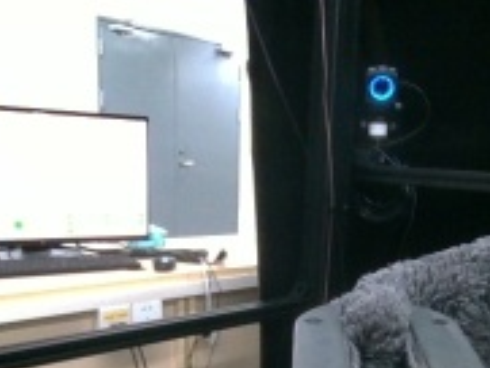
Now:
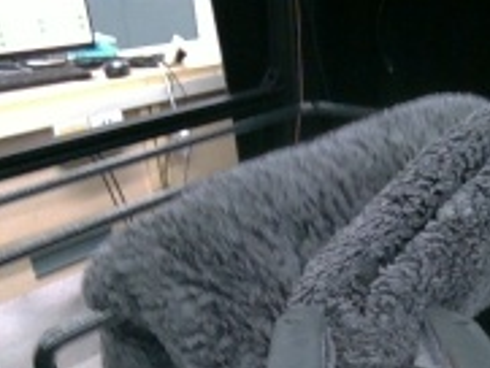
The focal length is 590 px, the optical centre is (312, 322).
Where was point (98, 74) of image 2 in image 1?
[147, 265]
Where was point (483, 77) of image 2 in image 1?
hidden
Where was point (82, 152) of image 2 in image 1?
[122, 344]
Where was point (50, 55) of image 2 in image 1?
[107, 241]
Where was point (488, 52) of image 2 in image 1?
out of view
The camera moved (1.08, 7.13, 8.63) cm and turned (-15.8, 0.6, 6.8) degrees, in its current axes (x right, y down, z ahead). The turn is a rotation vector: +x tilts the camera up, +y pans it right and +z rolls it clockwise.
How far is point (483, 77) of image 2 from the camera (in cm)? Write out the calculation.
Same point in image 1: hidden, so can't triangulate
Depth ~ 113.1 cm
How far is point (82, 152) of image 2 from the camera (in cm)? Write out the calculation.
Same point in image 1: (122, 344)
Lens distortion: small
Corrected for the turn = (122, 344) rotated by (15.8, -0.6, -6.8) degrees = (105, 203)
Shift in y = 203 - 152 = 51 px
Pixels from centre = 203 - 322 = -119 px
Depth = (focal length * move down - pixels from centre * move ahead) / shift = (590 * 7.13 - (-119) * 8.63) / 51 = (4206.7 - (-1026.97)) / 51 = 5233.67 / 51 = 102.6 cm
